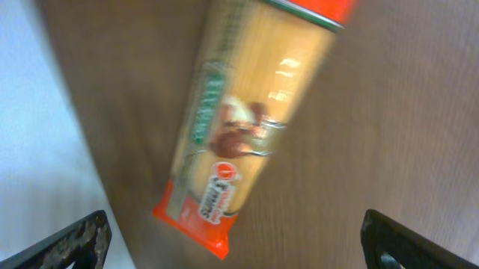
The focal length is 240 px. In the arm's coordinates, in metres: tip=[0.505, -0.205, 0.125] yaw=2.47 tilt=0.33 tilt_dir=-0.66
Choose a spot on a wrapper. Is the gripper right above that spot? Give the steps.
Wrapper: pixel (270, 36)
Spot straight below the gripper: (283, 124)
Gap right in the image ≈ -0.012 m
Gap up in the image ≈ 0.062 m
Image right, in the arm's axes = (cos(yaw), sin(yaw)) = (cos(2.47), sin(2.47)) = (-0.783, 0.622)
Image up, in the arm's axes = (-sin(yaw), cos(yaw)) = (-0.622, -0.783)
Move = gap right × image right + gap up × image up = -0.012 × (-0.783, 0.622) + 0.062 × (-0.622, -0.783) = (-0.029, -0.056) m
Target = tip + move = (0.505, -0.205) + (-0.029, -0.056) = (0.476, -0.261) m
Length of the move = √((-0.029)² + (-0.056)²) = 0.063 m
Lined up (within 0.02 m)? 0.063 ≥ 0.02, so no
